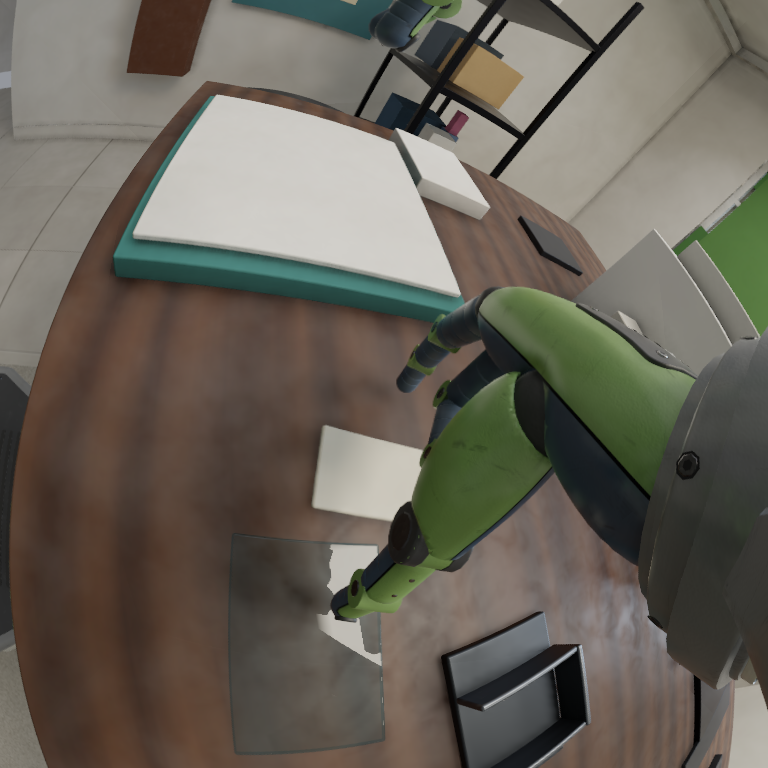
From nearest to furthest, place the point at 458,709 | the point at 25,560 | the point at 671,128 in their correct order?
the point at 25,560, the point at 458,709, the point at 671,128

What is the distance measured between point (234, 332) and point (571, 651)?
0.305 meters

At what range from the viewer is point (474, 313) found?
0.133 metres

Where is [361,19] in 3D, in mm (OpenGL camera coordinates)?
(-105, 1702, -1055)

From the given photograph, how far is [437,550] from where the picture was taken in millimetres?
95

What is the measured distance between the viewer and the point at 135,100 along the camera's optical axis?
113.1 cm

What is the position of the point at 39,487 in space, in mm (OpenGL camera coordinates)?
(-171, -51, -114)

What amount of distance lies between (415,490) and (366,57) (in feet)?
6.703

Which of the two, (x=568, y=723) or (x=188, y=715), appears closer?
(x=188, y=715)

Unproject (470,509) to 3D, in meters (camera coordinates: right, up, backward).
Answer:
(0.022, -0.031, -0.084)

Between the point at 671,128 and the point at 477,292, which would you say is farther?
the point at 671,128

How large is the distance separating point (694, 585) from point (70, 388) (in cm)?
24.2

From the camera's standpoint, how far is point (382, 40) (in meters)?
0.083

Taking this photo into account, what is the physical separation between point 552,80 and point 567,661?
2475 mm

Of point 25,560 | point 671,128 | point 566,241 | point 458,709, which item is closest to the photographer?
point 25,560

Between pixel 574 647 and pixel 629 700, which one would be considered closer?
pixel 574 647

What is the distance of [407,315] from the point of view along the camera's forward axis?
0.946ft

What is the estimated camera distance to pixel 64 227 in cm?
93.0

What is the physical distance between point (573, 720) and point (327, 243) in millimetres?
400

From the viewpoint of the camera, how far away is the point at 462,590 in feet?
0.640

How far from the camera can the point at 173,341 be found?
0.619ft

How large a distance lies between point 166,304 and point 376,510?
0.598 ft

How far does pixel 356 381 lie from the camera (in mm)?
237
